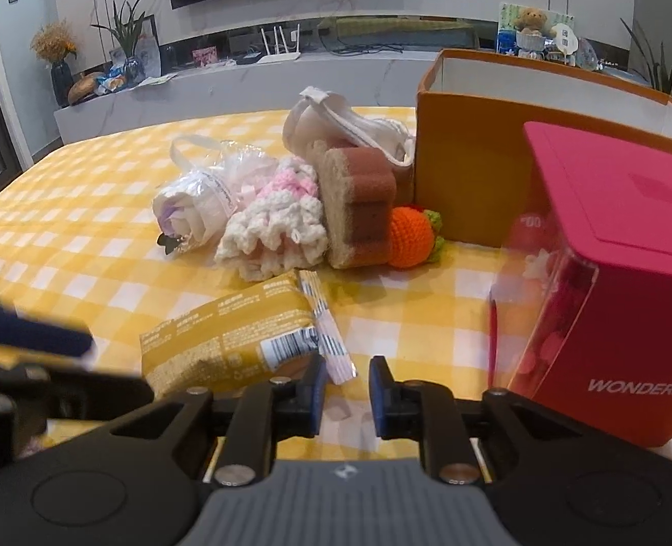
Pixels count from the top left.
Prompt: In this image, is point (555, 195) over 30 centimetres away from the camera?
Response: Nope.

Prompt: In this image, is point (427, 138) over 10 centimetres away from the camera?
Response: Yep.

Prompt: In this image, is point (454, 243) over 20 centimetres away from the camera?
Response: Yep.

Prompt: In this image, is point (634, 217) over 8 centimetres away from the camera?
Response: Yep.

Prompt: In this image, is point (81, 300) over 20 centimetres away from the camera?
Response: Yep.

